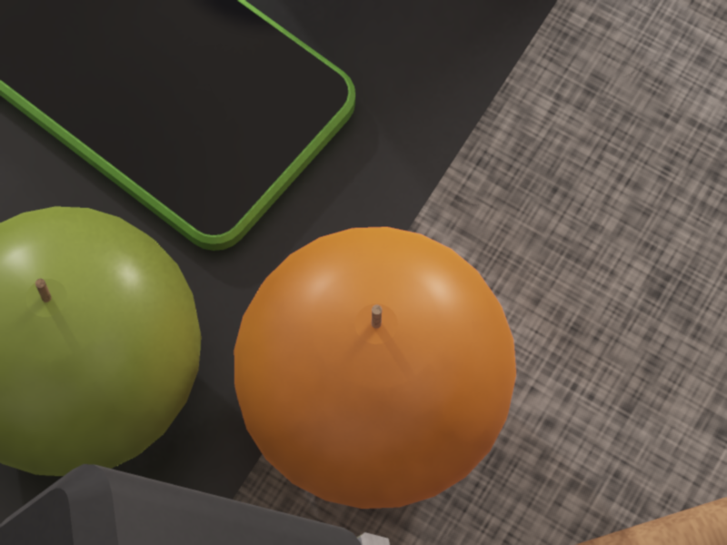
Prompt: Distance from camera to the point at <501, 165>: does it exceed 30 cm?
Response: yes

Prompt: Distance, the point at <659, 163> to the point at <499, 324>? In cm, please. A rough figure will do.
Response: 10

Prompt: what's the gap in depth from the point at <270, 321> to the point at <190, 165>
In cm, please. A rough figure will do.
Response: 7

